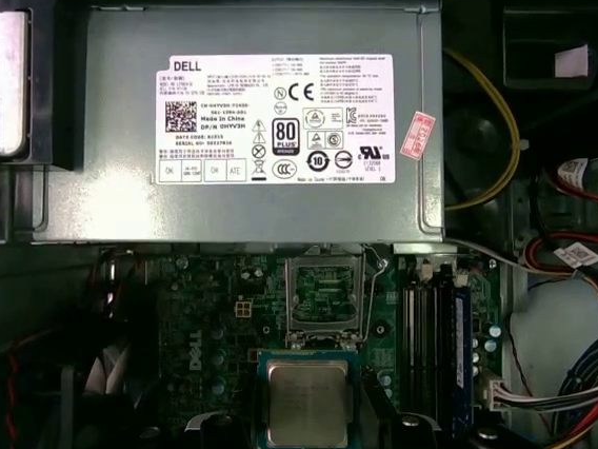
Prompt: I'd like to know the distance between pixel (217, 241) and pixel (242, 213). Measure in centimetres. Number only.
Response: 1.2

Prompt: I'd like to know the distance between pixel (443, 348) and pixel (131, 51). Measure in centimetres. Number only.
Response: 23.8

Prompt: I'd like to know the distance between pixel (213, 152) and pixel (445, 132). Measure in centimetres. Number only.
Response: 21.0

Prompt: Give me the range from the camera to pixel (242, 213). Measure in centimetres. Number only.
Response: 13.4

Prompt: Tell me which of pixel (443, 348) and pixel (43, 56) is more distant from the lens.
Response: pixel (443, 348)

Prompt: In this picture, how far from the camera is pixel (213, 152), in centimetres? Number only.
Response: 13.4

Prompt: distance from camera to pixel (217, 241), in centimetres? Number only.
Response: 13.4

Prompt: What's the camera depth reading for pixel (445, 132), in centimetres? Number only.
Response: 29.3

